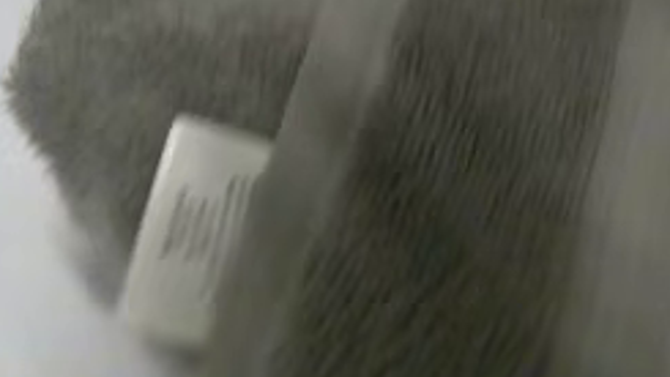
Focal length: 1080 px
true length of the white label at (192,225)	4.8 cm
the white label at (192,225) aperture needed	1.9 cm
